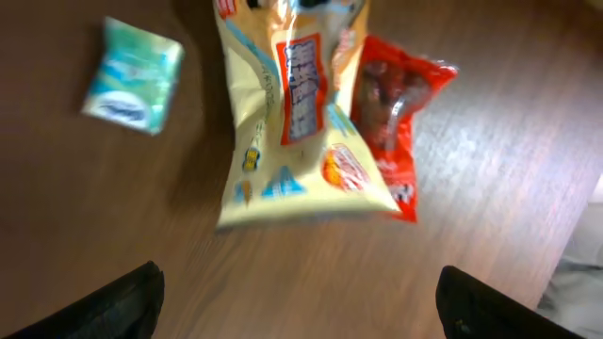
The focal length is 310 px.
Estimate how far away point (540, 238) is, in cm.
37.7
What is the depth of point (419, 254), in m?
0.346
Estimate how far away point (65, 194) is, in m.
0.272
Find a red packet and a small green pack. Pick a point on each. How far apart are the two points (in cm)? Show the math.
Red packet: at (400, 112), depth: about 26.2 cm
Small green pack: at (132, 76), depth: about 24.5 cm
Gap across the image: about 22.3 cm
Depth gap = 26.2 - 24.5 = 1.7 cm
Distance = sqrt(gap across the image^2 + depth gap^2) = sqrt(22.3^2 + 1.7^2) = 22.4 cm
